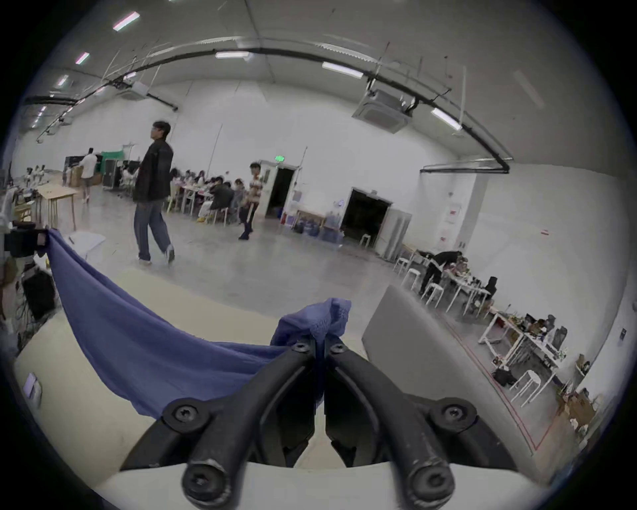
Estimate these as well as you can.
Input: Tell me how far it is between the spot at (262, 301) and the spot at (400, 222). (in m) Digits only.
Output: 5.27
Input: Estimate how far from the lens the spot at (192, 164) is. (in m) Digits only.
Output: 5.74
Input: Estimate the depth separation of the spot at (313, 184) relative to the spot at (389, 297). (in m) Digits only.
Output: 5.24
